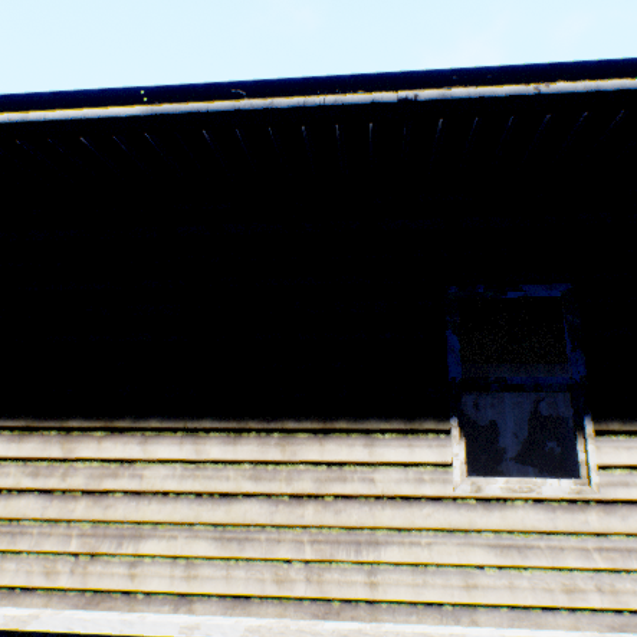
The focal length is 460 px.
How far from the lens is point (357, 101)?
9.23 ft

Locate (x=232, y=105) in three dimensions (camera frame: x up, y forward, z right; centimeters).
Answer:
(133, 291, -53)

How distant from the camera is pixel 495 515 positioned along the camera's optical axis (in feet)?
10.8

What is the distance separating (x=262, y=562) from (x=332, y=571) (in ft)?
1.74

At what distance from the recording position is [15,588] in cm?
362

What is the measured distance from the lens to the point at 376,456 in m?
3.50

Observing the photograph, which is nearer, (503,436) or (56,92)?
(56,92)

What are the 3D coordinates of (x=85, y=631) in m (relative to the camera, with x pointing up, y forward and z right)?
(-2.27, 3.38, -1.68)

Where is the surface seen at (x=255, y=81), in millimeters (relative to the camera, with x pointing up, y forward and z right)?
(1432, 2811, -377)

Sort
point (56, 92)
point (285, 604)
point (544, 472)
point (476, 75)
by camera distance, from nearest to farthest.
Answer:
point (476, 75), point (56, 92), point (285, 604), point (544, 472)

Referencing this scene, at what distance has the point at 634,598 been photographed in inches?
121

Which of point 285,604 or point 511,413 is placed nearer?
point 285,604

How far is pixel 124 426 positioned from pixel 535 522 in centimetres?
325

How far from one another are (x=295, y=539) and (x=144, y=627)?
3.99 feet

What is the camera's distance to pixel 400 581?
3.28 meters

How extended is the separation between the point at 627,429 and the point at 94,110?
4.32 meters

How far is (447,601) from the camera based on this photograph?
10.5 ft

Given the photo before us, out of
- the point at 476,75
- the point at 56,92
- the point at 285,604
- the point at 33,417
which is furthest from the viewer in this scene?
the point at 33,417

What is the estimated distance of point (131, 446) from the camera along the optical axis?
376 cm

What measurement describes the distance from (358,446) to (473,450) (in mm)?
10405

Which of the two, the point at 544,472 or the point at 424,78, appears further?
the point at 544,472

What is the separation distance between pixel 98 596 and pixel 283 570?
1431 millimetres

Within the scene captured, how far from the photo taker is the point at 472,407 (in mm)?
12981
